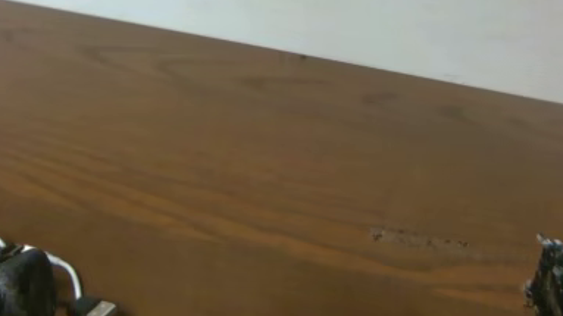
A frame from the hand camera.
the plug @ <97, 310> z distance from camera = 266 mm.
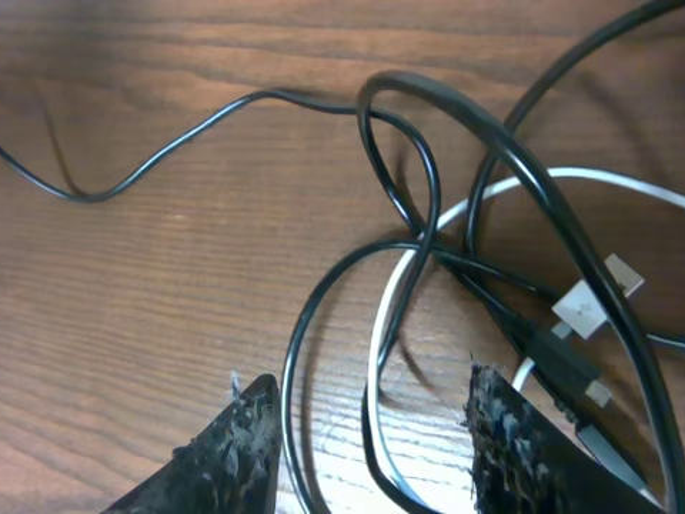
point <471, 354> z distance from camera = 162 mm.
